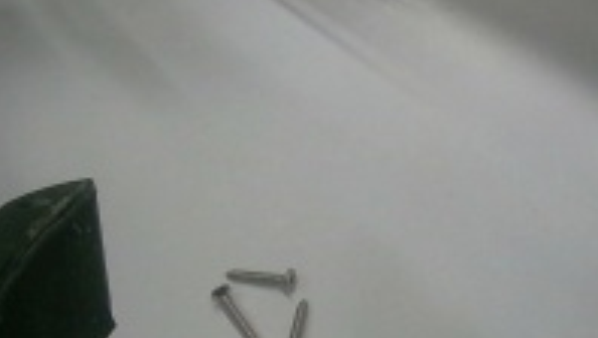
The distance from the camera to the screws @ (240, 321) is 0.195 meters.
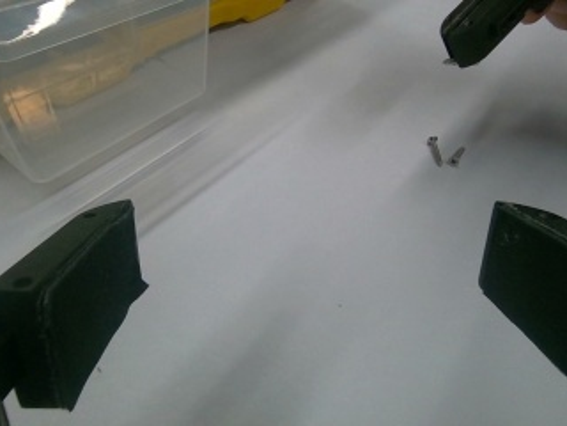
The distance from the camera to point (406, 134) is 0.277 meters.
